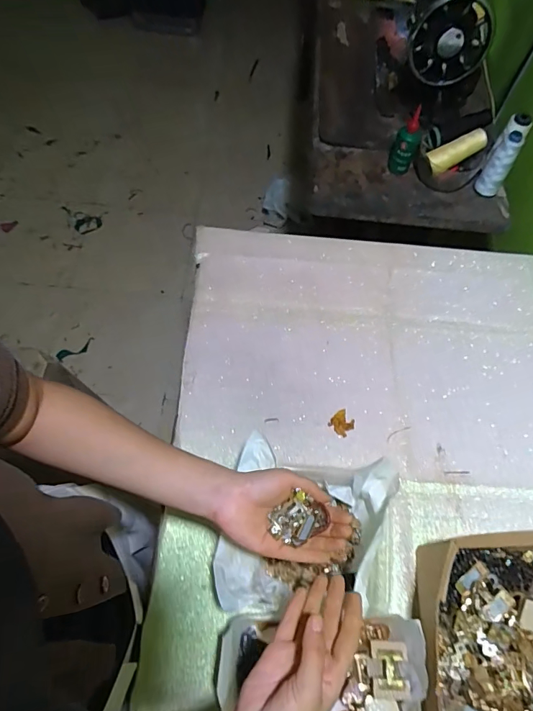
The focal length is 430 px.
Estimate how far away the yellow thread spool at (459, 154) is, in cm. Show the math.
Opposite edges: (429, 166), (487, 137)
Actual size: about 12.1 cm
Apparent size = sqrt((487 - 429)^2 + (166 - 137)^2) = 65 px
Depth = focal length * actual size / apparent size = 430 * 12.1 / 65 = 80.0 cm
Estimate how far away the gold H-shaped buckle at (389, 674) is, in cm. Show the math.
Opposite edges: (389, 640), (395, 700)
Actual size: about 6.4 cm
Apparent size = sqrt((395 - 389)^2 + (700 - 640)^2) = 60 px
Depth = focal length * actual size / apparent size = 430 * 6.4 / 60 = 45.9 cm
